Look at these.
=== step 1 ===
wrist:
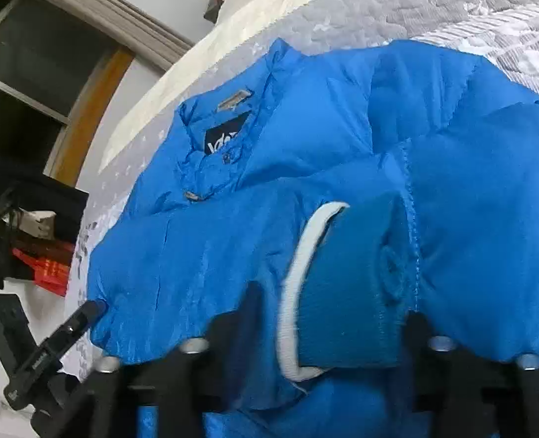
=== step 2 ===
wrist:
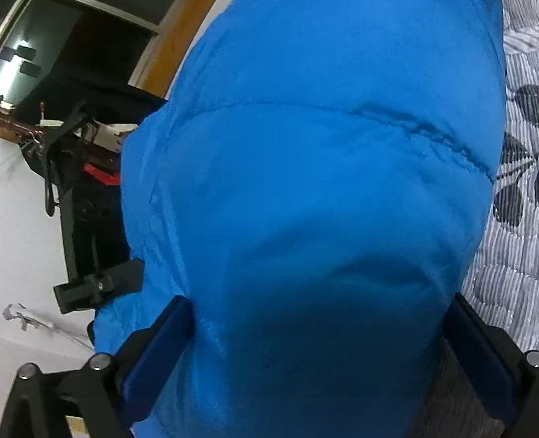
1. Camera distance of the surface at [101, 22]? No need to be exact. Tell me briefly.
Roughly 121 cm from the viewpoint.
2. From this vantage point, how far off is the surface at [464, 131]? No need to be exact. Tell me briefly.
About 8 cm from the camera.
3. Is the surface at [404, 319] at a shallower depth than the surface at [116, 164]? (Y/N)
Y
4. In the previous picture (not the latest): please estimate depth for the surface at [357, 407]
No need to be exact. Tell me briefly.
Close to 10 cm.
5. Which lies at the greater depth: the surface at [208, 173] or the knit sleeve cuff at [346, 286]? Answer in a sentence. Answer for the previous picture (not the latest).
I think the surface at [208, 173].
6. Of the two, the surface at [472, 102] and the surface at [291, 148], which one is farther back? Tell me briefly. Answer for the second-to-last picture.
Probably the surface at [291, 148].
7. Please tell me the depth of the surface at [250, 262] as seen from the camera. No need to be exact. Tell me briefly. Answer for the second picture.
9 cm or so.
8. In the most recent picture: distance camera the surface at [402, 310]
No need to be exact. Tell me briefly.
Close to 8 cm.
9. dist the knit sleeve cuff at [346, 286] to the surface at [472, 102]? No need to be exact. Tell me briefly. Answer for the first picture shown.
10 cm or so.
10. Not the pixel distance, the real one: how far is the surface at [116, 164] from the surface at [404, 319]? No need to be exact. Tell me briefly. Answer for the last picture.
About 124 cm, straight-line.
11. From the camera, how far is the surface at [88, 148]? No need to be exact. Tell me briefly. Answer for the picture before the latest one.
Roughly 152 cm from the viewpoint.
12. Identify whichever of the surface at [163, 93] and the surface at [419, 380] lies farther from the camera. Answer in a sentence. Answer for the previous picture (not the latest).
The more distant is the surface at [163, 93].
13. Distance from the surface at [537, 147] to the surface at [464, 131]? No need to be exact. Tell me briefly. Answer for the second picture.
Roughly 5 cm in a straight line.
